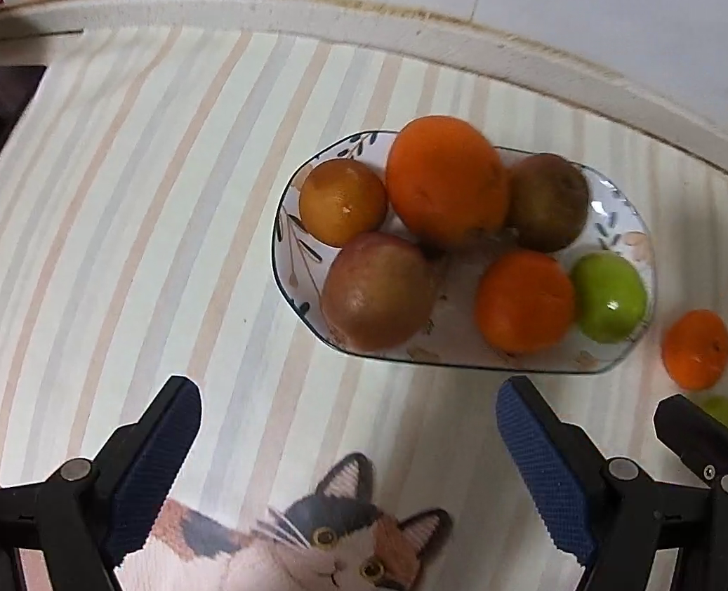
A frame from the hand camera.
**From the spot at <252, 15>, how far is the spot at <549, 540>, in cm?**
48.9 cm or so.

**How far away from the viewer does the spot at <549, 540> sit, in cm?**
Its depth is about 24.9 cm.

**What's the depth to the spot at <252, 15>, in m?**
Roughly 0.319 m.

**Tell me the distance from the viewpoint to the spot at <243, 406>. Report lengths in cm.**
Estimated at 26.6 cm.

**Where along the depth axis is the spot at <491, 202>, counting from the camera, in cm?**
The spot at <491, 202> sits about 22.9 cm away.

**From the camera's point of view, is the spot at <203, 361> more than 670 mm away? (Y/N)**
N

